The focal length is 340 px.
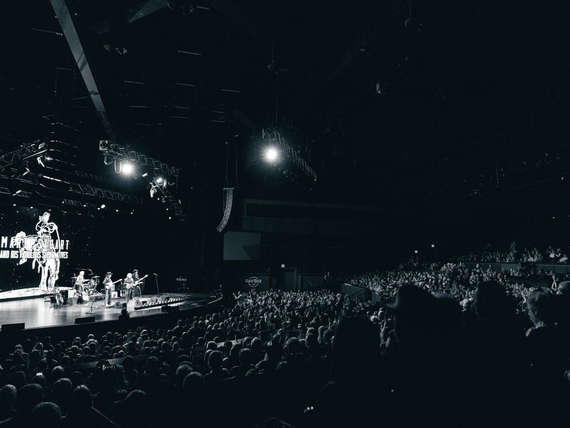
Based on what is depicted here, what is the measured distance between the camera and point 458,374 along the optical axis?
1.98 m

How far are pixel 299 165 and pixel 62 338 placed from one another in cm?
964

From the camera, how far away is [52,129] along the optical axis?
799cm

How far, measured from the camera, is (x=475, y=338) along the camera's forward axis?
2.12 metres

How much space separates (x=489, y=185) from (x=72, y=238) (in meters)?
22.6

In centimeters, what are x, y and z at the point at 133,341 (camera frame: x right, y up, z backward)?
(-292, -246, -659)

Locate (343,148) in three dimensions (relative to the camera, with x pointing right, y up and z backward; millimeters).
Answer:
(2584, 2881, -15083)

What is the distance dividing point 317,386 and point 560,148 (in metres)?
17.7

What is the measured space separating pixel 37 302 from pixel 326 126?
14.2m

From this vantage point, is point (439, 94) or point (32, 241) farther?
point (32, 241)

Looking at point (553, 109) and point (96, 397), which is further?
point (553, 109)

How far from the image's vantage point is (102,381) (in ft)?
11.1

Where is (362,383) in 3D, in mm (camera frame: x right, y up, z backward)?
(389, -850, -1708)

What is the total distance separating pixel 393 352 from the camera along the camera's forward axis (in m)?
1.98

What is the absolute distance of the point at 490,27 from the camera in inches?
292

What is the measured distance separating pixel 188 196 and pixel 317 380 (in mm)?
18196

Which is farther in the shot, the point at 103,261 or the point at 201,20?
the point at 103,261

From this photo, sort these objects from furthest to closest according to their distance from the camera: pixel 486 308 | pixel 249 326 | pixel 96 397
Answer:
1. pixel 249 326
2. pixel 96 397
3. pixel 486 308

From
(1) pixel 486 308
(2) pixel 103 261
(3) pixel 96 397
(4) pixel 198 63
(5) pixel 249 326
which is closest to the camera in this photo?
(1) pixel 486 308

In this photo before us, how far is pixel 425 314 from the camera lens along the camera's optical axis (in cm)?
198

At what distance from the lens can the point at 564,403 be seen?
239cm

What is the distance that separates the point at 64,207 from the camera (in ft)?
50.9

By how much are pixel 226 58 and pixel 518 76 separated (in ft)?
28.2
